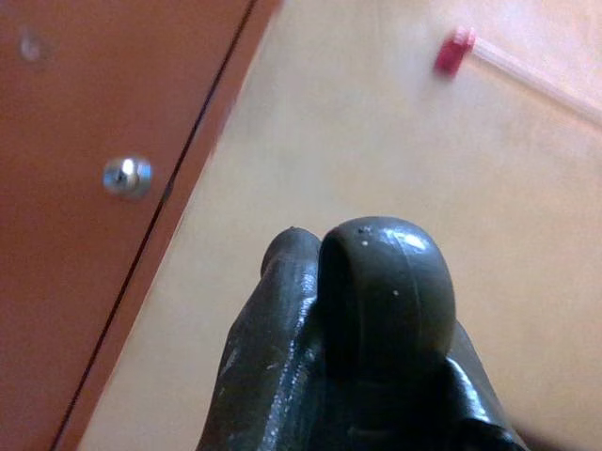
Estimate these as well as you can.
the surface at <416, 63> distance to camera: 559 millimeters.
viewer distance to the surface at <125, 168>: 511 millimeters.
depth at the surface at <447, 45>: 554 millimeters.
